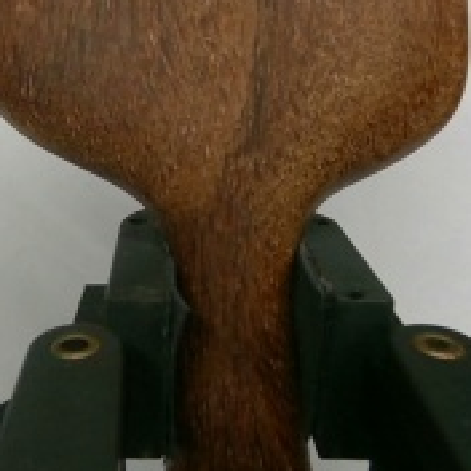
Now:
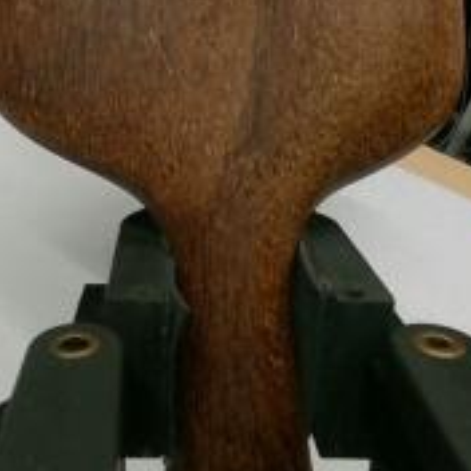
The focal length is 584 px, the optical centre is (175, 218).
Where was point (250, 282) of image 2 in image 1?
moved
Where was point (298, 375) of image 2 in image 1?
on the gripper
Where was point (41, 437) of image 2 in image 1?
on the gripper
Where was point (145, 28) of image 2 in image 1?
moved
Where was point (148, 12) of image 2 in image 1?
moved
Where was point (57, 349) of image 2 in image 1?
on the gripper
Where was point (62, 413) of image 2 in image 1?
on the gripper
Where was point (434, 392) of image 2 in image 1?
on the gripper
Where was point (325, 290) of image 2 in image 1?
on the gripper
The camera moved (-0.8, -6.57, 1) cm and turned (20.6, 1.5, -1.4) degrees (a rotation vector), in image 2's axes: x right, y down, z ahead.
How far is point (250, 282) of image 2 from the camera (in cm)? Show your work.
Same point in image 1: it moved, so can't triangulate
Depth by eye ≈ 8.9 cm
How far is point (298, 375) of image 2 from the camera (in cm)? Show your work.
Same point in image 1: it moves with the camera, so can't triangulate
Depth by eye ≈ 8.6 cm
